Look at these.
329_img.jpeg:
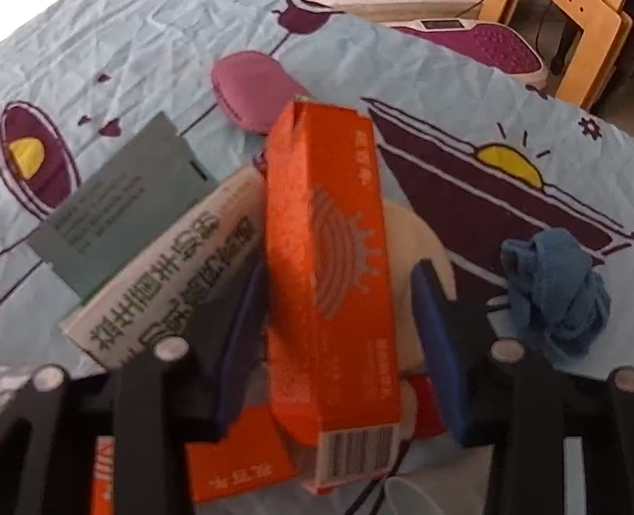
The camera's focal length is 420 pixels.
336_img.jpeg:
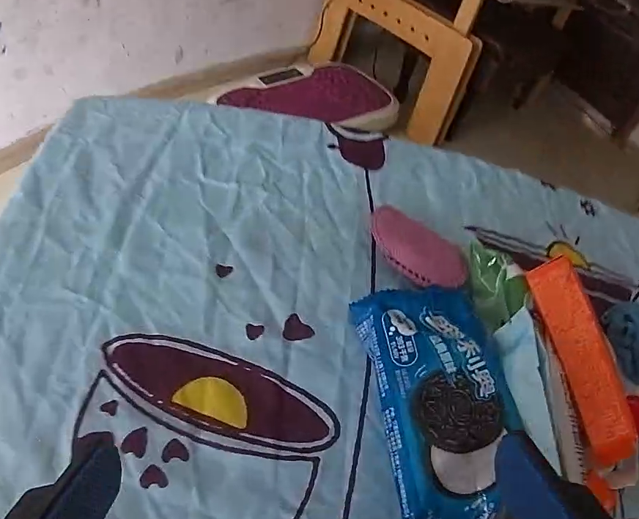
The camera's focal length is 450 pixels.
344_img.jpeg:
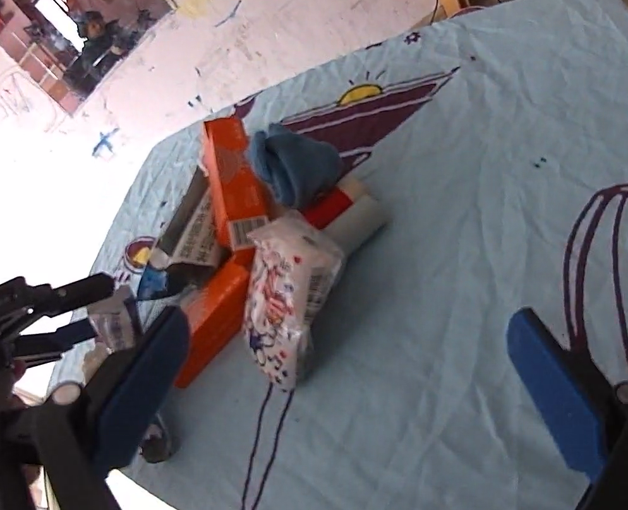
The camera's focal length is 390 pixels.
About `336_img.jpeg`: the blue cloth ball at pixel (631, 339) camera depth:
226 mm
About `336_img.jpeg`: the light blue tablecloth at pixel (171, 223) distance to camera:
227 mm
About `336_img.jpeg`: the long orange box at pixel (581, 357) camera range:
173 mm
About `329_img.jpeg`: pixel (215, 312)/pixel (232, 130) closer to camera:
pixel (215, 312)
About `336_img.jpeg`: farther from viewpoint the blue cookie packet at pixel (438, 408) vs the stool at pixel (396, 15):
the stool
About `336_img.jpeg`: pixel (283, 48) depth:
1674 mm
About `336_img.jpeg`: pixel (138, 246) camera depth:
214 mm
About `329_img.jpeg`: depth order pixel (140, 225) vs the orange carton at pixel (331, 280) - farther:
pixel (140, 225)
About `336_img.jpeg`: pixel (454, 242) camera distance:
265 mm
